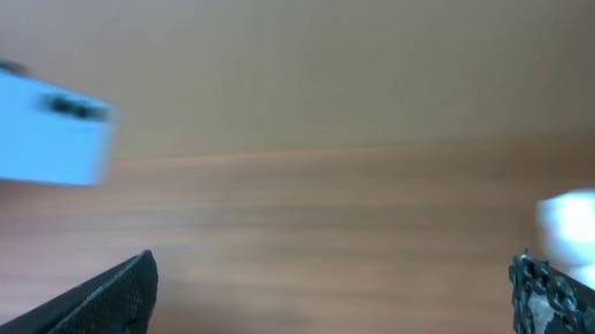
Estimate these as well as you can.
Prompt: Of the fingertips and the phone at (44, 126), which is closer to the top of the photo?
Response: The phone at (44, 126)

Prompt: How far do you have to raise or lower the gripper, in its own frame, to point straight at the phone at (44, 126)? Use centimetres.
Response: 2.9 cm down

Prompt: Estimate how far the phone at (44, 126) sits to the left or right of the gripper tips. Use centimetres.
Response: 20.6 cm to the left

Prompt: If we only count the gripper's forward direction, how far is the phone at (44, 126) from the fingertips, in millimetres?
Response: About 165 mm

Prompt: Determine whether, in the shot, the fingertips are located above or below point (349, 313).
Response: Above

